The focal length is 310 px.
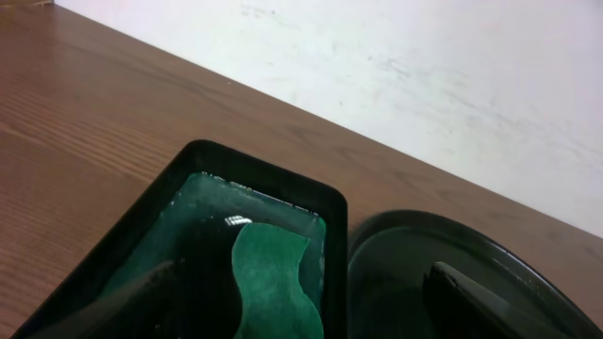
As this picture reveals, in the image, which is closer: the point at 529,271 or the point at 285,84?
the point at 529,271

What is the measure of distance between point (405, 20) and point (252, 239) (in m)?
0.435

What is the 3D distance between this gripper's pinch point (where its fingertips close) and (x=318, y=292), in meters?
0.206

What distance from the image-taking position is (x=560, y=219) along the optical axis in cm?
64.3

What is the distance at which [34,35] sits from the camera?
45.5 centimetres

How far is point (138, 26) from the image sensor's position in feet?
1.855

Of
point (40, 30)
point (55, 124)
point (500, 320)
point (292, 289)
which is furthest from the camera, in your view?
point (40, 30)

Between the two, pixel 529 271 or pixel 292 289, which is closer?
pixel 292 289

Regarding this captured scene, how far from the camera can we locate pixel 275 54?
55.3 cm

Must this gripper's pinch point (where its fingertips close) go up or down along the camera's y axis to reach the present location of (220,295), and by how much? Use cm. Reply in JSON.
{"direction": "down", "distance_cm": 6.8}

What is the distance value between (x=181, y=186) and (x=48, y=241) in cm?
11.7

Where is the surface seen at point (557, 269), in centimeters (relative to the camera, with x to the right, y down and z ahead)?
(40.5, 16.0, 48.4)

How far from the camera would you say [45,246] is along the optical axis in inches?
9.07

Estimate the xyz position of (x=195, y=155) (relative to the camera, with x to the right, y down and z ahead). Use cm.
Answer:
(-11.9, -1.6, 33.4)

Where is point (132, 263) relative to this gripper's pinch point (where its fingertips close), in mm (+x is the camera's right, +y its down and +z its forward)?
(-135, 40, 145)

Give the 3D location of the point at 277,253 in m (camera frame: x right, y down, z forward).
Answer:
(-0.023, 0.072, 0.264)

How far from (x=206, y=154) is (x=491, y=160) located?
54.0 cm

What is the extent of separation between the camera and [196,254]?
26.8cm

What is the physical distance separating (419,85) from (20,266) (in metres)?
0.567

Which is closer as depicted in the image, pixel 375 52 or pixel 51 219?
pixel 51 219

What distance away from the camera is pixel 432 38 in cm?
50.4

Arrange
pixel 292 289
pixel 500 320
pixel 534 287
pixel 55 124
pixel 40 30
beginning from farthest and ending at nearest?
pixel 40 30 > pixel 534 287 > pixel 55 124 > pixel 292 289 > pixel 500 320

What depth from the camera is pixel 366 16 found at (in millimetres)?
501

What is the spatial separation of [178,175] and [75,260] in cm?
11.3

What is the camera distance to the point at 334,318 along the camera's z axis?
0.815ft

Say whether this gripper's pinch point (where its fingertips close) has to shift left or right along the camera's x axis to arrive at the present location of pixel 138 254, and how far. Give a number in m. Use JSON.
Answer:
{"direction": "left", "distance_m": 0.134}

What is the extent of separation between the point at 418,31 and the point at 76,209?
52.5 centimetres
